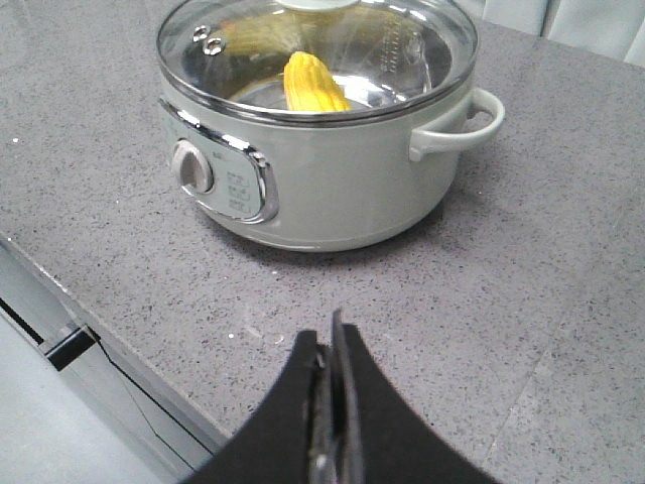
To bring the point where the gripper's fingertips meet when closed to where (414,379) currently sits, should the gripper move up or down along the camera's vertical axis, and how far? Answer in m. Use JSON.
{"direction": "down", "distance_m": 0.067}

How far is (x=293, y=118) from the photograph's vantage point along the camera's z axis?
0.296 metres

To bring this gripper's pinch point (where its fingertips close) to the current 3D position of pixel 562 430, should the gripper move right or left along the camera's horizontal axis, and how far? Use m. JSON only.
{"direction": "right", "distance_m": 0.146}

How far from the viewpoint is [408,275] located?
39.0 centimetres

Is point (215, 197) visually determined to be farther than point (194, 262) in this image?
No

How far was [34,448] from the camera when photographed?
102.0 cm

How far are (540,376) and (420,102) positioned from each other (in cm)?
19.6

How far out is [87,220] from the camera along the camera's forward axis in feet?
1.424

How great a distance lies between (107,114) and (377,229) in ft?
1.149

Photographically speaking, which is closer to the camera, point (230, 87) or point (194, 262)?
point (194, 262)

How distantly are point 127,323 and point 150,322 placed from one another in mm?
16

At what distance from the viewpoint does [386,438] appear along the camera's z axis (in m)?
0.071

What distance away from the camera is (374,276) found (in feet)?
1.277

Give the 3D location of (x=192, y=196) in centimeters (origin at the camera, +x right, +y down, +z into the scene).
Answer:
(-9.5, -2.6, 37.2)

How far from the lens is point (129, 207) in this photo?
445 mm

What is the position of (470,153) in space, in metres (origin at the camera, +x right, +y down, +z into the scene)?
(0.150, -0.076, 0.497)

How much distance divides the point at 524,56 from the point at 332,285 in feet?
1.436

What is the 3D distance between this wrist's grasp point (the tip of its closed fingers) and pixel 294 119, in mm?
205

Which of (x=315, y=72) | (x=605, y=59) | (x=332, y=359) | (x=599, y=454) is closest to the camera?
(x=332, y=359)

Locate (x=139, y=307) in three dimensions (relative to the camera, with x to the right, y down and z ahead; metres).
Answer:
(-0.134, 0.057, 0.371)

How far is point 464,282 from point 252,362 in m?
0.172

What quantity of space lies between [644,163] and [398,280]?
0.290 meters

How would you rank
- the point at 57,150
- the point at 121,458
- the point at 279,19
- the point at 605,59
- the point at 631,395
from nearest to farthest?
the point at 631,395 → the point at 279,19 → the point at 57,150 → the point at 605,59 → the point at 121,458

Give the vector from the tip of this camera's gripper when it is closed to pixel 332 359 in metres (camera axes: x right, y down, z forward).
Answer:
(-0.001, -0.007, -0.019)

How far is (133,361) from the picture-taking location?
1.160 feet

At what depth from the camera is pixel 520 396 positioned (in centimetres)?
32.2

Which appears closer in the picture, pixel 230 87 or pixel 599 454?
pixel 599 454
